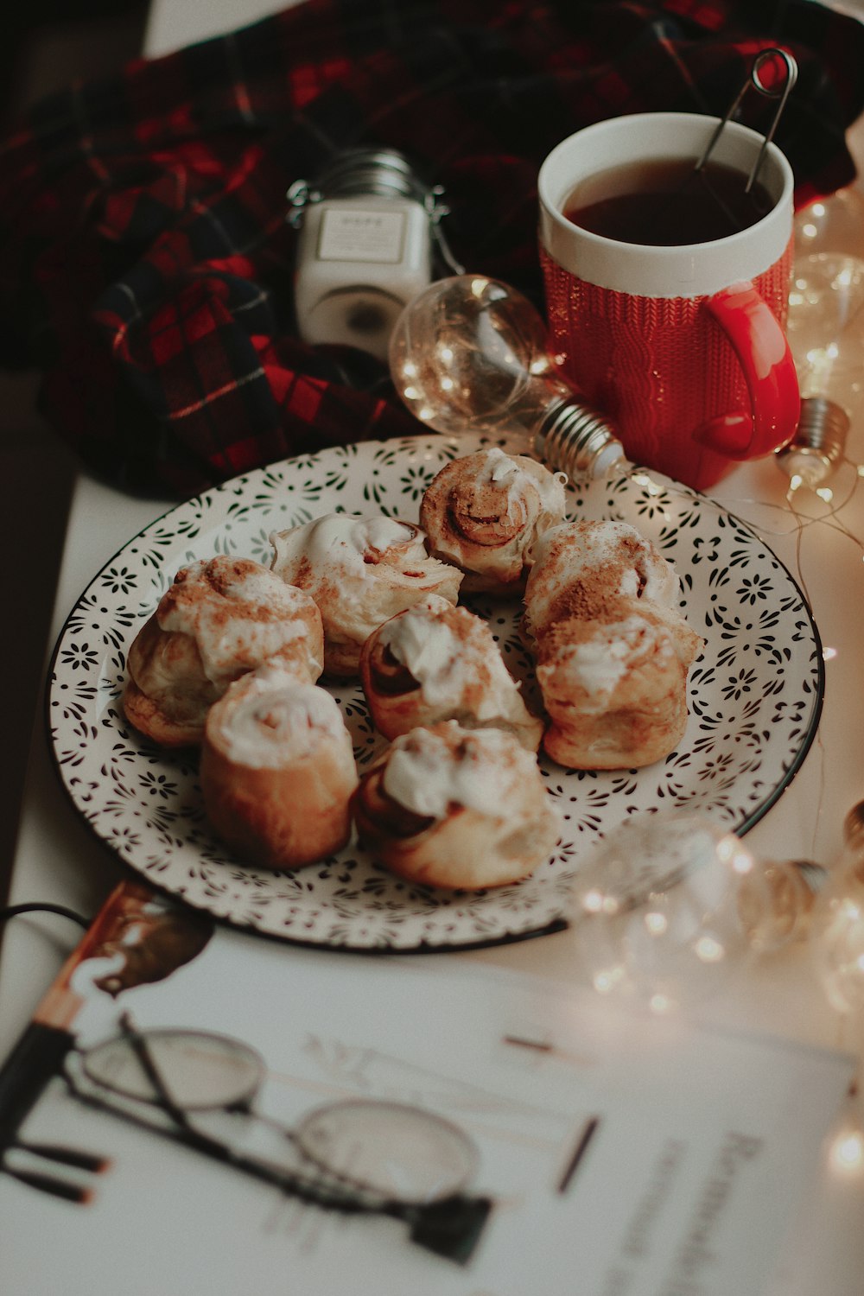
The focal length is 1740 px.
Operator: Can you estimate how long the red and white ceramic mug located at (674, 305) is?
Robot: About 13.9 cm.
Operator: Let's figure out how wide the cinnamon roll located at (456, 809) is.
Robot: I'd say 6.4 cm.
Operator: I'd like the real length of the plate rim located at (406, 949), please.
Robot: I'd say 25.0 cm.
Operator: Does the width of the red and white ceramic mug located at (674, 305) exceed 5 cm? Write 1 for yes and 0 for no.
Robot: 1
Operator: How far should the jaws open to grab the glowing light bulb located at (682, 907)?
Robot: Close to 5.6 cm.
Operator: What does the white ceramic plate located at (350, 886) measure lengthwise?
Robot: Probably 26.4 cm.
